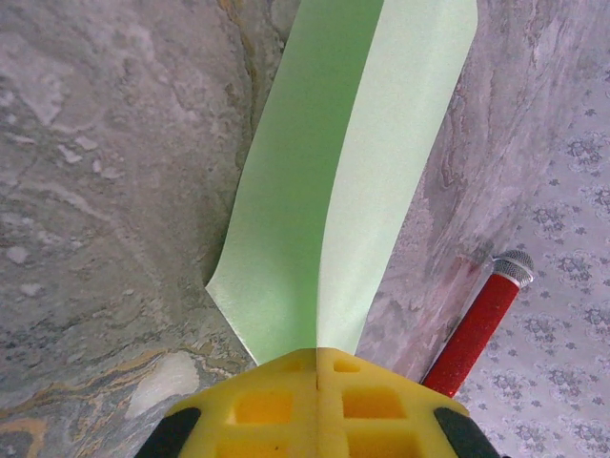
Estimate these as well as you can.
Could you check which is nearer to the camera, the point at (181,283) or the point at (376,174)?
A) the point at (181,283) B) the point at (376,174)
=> A) the point at (181,283)
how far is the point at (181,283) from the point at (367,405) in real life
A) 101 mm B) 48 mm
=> B) 48 mm
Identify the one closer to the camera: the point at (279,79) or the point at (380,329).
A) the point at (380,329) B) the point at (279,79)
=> B) the point at (279,79)
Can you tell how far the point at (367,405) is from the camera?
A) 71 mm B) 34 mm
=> A) 71 mm
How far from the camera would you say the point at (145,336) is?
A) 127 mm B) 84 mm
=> B) 84 mm
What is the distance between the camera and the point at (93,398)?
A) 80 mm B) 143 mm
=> A) 80 mm
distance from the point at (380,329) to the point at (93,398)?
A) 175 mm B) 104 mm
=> A) 175 mm
